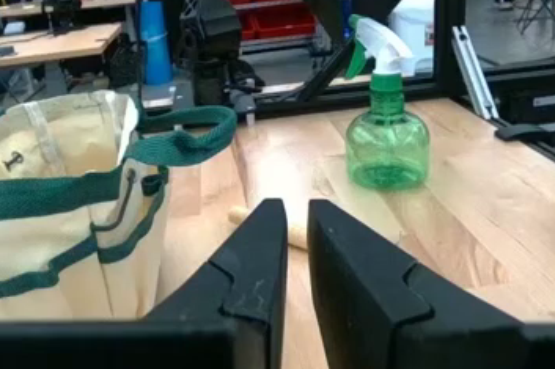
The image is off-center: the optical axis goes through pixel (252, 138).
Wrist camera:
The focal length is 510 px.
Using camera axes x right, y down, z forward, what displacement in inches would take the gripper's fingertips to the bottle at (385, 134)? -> 4.8, -0.9, 15.4
